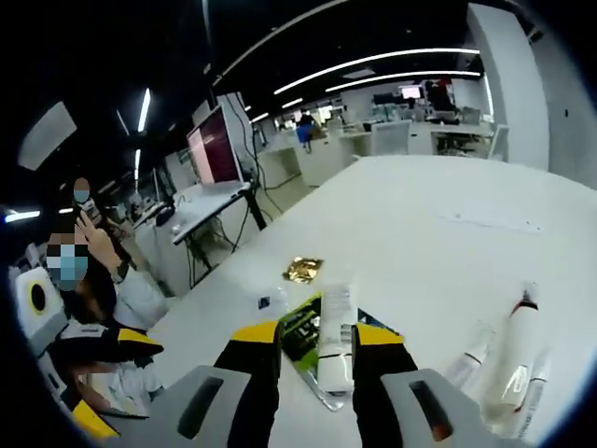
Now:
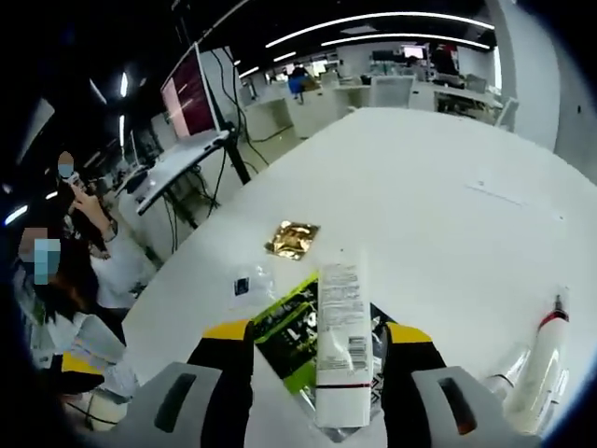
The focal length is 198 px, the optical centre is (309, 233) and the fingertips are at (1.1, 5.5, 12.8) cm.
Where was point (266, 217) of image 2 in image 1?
[281, 254]
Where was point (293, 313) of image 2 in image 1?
[303, 318]
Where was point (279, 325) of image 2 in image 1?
[292, 326]
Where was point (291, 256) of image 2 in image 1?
[302, 281]
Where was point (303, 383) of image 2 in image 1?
[309, 364]
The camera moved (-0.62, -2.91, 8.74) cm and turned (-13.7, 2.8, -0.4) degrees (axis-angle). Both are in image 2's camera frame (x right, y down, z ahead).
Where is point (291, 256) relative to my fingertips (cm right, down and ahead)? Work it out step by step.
Same point in image 1: (302, 281)
Lens distortion: small
With the camera's turn undone = (302, 281) rotated by (13.7, -2.8, 0.4) degrees = (292, 233)
Disparity in y = 233 - 256 = -23 px
Pixels from centre = 233 - 233 = 0 px
Depth = (focal length * move down - pixels from centre * move ahead) / disparity = (198 * (-2.91) - 0 * 8.74) / (-23) = (-576.18 - 0) / (-23) = -576.18 / (-23) = 25.1 cm
Right of the camera = (x - centre x) * depth / focal length = (291 - 309) * 25.1 / 198 = -2.3 cm
Down from the camera = (y - centre y) * depth / focal length = (256 - 233) * 25.1 / 198 = 2.9 cm
From the fingertips = (right, down, depth) - fingertips = (-2.3, 2.9, 25.1) - (1.1, 5.5, 12.8) = (-3.4, -2.6, 12.3) cm
Would the fingertips close on that exact spot? no
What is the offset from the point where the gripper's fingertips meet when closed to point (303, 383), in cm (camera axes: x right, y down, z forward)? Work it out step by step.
Same point in image 1: (309, 364)
Lens distortion: too large to triangulate
Depth: about 14.1 cm
Right of the camera: about -0.6 cm
Down from the camera: about 13.6 cm
From the fingertips = (right, down, depth) - fingertips = (-0.6, 13.6, 14.1) - (1.1, 5.5, 12.8) = (-1.7, 8.1, 1.3) cm
Would the fingertips close on that exact spot? no
